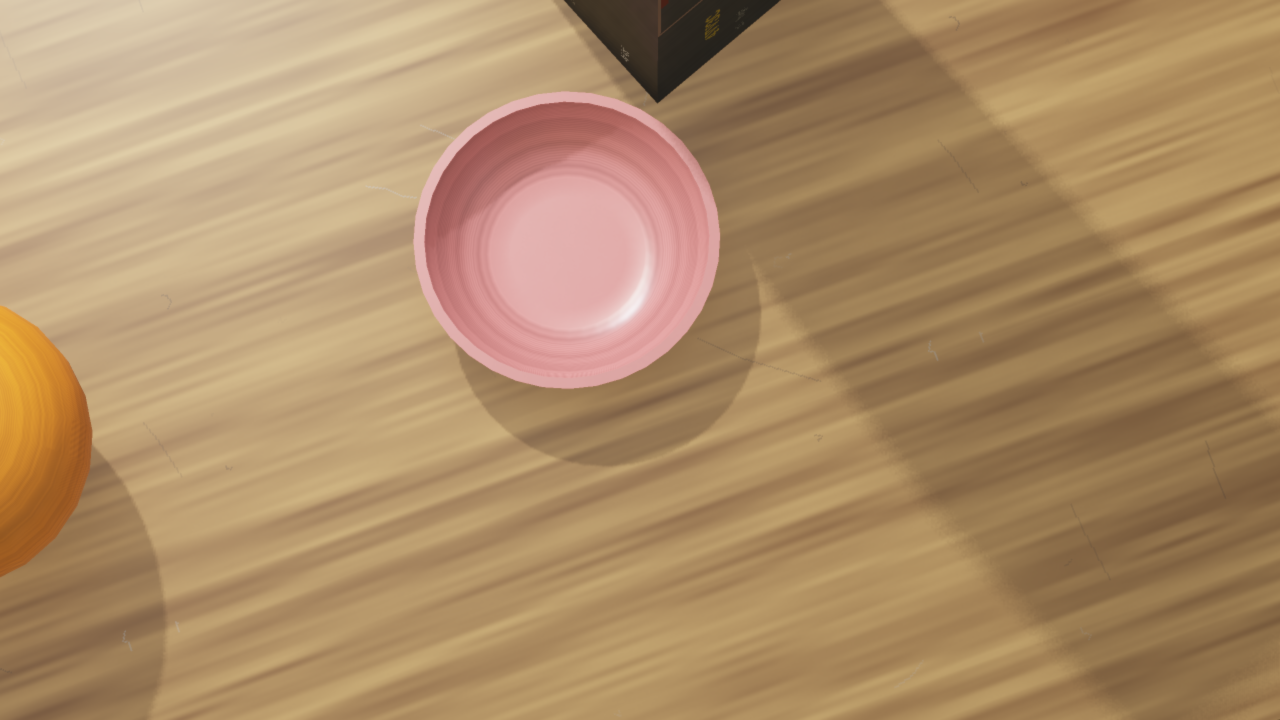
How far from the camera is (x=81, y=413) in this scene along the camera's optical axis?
911mm

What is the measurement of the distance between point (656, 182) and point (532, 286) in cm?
4.6

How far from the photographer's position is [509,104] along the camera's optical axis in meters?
0.954

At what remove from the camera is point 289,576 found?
94.6cm

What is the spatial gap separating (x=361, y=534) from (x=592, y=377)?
3.13 inches

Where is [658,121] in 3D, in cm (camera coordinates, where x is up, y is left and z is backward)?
(6.7, -0.5, -95.3)

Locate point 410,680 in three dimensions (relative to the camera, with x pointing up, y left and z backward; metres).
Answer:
(-0.089, 0.064, -0.940)

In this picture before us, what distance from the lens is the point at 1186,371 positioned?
3.142 feet

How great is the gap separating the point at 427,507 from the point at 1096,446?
189mm

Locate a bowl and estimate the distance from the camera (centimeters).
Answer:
[566, 240], 96.2 centimeters

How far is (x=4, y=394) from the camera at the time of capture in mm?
888

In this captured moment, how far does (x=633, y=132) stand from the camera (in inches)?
37.68

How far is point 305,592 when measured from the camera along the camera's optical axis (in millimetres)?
945

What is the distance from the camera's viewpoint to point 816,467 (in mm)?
952

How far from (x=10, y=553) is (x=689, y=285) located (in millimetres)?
202
